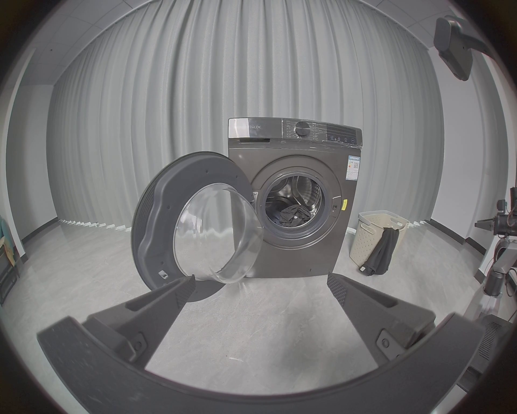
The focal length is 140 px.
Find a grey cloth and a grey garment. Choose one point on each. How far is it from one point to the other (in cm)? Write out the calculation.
Grey cloth: at (377, 263), depth ≈ 65.1 cm
Grey garment: at (293, 216), depth ≈ 78.9 cm
Gap in the image plane ≈ 60.2 cm
Depth gap = 78.9 - 65.1 = 13.8 cm
Distance = sqrt(gap in the image plane^2 + depth gap^2) = sqrt(60.2^2 + 13.8^2) = 61.8 cm
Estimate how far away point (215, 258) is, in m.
0.43
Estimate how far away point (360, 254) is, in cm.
81.5
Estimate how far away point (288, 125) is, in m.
0.50
